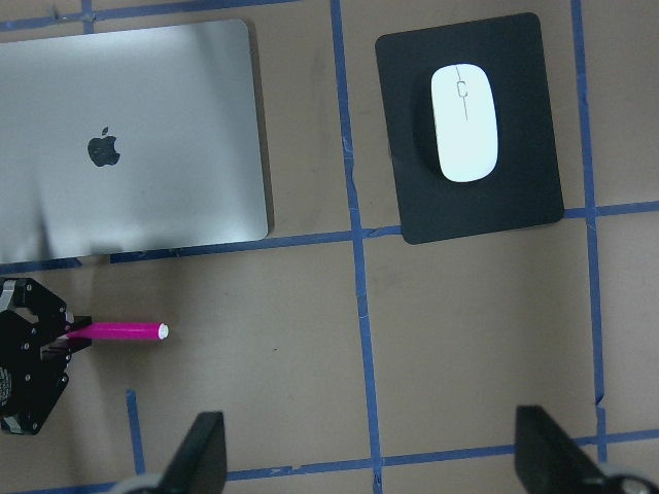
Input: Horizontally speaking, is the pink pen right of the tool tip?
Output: nope
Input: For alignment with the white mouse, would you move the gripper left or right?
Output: right
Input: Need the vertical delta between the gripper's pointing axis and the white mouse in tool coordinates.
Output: up 161 mm
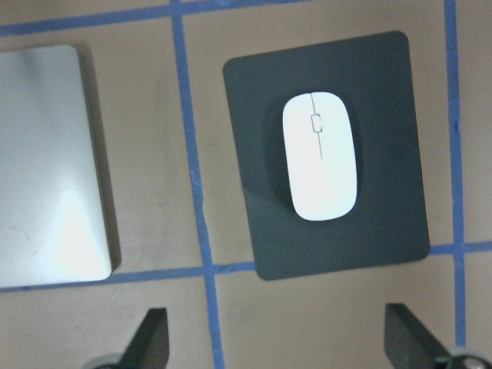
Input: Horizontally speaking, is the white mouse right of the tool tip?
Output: yep
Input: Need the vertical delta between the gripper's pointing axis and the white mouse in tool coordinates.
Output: up 79 mm
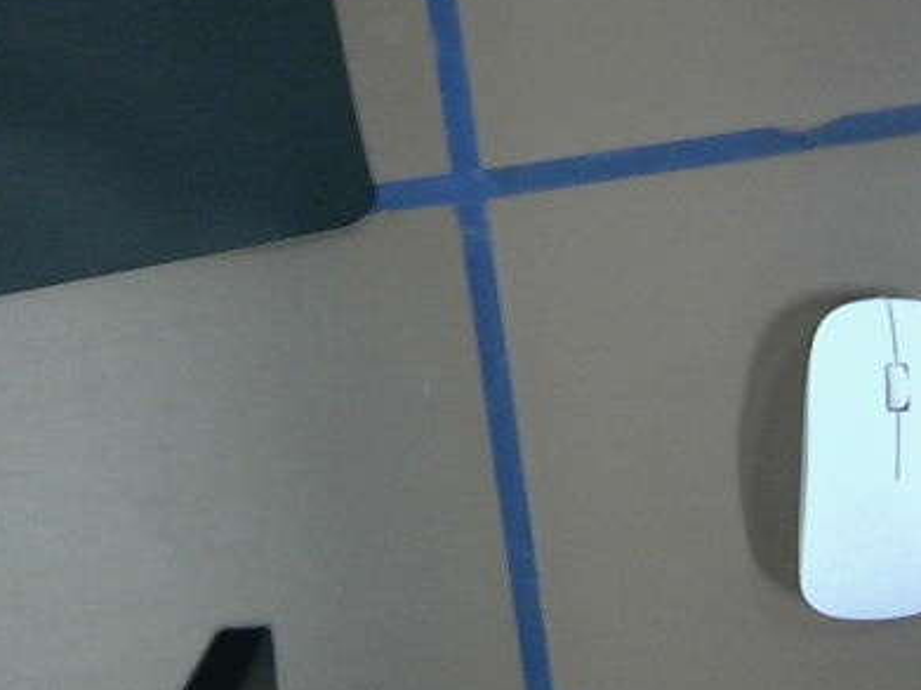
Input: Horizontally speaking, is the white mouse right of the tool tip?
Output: yep
